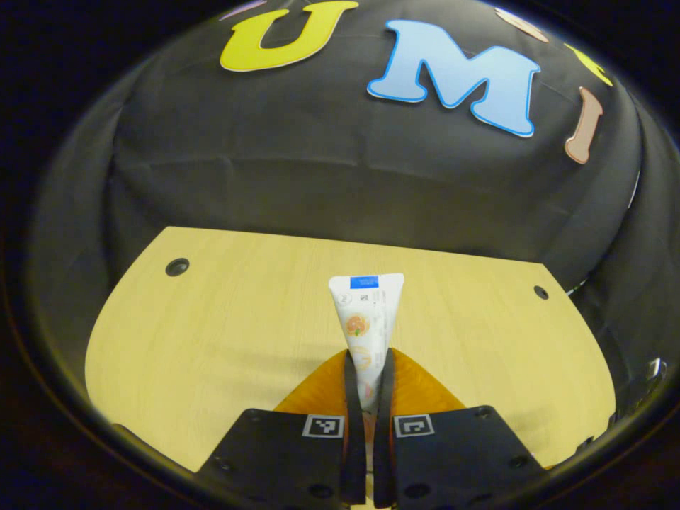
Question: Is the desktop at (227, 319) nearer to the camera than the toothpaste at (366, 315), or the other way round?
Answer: toothpaste

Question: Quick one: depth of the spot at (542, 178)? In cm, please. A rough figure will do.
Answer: 38

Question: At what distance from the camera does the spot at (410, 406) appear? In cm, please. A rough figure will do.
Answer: 7

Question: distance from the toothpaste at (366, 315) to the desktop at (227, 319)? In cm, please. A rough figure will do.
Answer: 32

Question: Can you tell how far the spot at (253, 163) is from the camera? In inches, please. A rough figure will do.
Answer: 19

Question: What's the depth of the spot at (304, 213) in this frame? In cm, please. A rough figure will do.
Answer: 53

